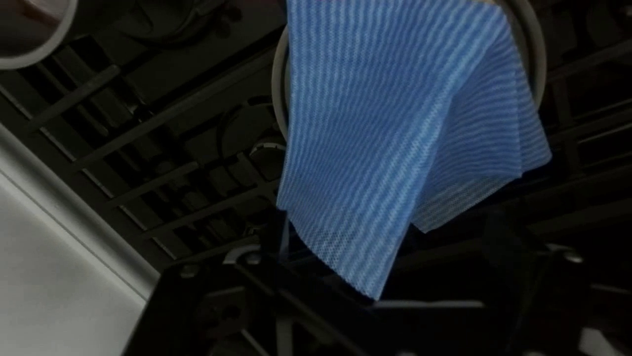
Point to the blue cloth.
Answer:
(366, 148)

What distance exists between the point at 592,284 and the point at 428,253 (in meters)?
0.254

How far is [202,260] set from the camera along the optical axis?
432mm

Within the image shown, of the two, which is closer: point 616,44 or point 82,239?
point 616,44

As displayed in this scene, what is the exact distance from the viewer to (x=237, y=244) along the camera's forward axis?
0.403 metres

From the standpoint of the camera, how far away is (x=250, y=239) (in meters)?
0.393

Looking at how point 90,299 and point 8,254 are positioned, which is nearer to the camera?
point 8,254

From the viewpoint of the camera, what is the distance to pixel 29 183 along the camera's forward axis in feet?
1.382

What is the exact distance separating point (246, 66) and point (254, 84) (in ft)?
0.070

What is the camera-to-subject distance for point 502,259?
145 millimetres

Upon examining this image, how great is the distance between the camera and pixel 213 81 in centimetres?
28.1

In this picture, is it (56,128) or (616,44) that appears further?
(56,128)

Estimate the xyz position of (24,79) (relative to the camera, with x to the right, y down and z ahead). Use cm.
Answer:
(-25.9, -8.9, 32.1)

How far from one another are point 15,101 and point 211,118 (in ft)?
0.603

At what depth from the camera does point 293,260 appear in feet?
1.294

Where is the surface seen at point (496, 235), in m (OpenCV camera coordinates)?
(0.074, 0.022, 0.149)

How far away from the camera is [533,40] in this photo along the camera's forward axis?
22.9 cm

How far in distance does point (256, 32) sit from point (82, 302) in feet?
1.297
